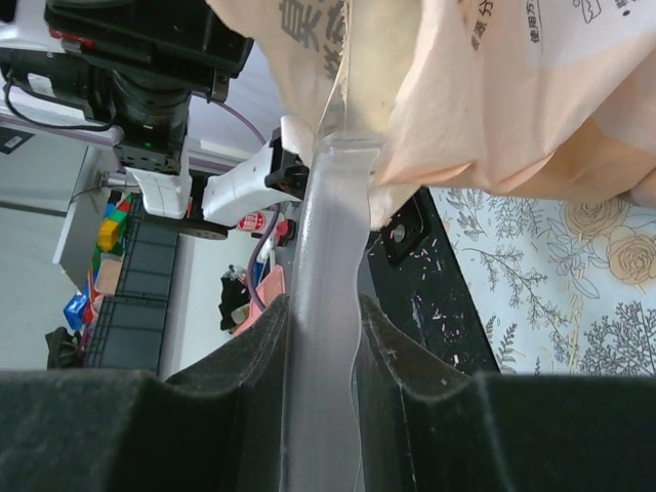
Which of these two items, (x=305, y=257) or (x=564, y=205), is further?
(x=564, y=205)

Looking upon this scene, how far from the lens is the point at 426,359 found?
0.09m

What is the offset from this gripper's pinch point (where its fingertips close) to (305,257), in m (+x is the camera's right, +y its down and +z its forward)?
(-0.006, -0.017, -0.020)

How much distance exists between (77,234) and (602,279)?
2.760ft

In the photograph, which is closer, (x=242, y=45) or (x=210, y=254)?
(x=242, y=45)

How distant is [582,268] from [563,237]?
0.03 m

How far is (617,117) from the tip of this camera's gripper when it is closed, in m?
0.15

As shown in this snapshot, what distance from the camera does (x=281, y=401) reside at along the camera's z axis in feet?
0.34

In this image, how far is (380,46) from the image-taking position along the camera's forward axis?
12.1cm

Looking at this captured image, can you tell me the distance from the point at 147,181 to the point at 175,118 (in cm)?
16.6

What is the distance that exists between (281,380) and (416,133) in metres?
0.07

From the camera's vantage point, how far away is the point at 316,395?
0.374ft

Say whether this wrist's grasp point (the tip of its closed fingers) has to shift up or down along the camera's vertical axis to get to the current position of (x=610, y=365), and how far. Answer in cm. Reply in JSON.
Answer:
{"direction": "down", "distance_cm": 4.4}

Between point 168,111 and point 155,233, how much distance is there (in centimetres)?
249.4

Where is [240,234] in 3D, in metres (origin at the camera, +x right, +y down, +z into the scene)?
(-0.639, -0.118, 2.926)

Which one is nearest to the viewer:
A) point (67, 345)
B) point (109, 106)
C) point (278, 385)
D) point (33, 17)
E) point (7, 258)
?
point (278, 385)

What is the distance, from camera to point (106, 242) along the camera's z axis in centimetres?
252.8

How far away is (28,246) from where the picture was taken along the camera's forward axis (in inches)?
101.17

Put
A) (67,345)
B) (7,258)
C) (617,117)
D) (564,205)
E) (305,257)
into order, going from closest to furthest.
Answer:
(305,257)
(617,117)
(564,205)
(67,345)
(7,258)

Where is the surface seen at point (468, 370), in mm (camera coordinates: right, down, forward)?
(112, 95, 318)

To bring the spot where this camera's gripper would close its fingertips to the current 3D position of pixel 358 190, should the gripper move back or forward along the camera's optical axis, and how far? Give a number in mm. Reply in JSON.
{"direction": "back", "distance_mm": 18}

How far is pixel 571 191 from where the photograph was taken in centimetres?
19.4

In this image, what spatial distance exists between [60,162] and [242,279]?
1.79 m

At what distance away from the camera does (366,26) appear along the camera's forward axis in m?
0.12

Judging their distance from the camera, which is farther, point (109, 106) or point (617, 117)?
point (109, 106)

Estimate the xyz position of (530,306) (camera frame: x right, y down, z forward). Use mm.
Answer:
(138, 38, 273)

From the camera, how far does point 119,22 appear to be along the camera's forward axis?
20.7 cm
